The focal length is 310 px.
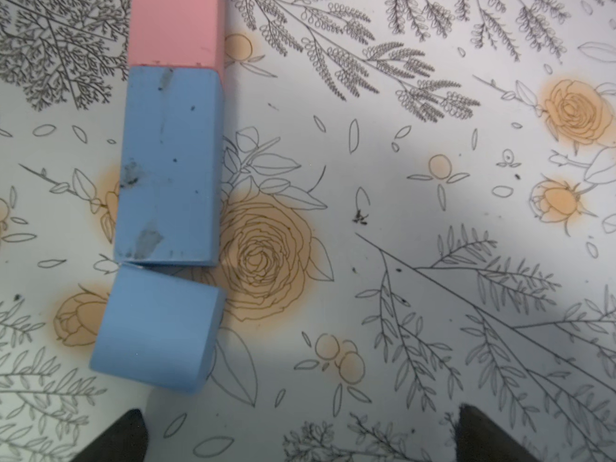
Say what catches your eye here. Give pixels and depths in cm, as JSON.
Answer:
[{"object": "light blue brick", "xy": [168, 163], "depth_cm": 10.2}, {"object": "light pink brick", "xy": [176, 14], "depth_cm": 11.3}]

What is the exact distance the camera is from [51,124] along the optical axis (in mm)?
116

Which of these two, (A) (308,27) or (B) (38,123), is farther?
(A) (308,27)

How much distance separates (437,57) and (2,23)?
0.571 feet

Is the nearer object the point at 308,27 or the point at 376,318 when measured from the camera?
the point at 376,318

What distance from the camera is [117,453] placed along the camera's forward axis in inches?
3.09

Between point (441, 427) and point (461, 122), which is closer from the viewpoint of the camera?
point (441, 427)

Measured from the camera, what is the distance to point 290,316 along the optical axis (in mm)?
110

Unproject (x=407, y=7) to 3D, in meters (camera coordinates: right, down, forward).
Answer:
(0.043, -0.090, 0.143)

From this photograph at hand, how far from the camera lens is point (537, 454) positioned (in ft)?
0.36

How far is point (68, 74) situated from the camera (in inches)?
4.74

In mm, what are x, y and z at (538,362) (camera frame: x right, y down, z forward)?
(85, 46, 116)

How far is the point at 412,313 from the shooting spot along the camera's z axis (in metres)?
0.12

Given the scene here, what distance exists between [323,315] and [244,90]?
0.09m

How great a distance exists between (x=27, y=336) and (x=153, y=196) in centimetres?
6.2

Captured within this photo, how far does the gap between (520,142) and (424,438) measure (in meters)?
0.12

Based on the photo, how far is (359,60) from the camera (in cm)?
13.5

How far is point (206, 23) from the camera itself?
11.4cm
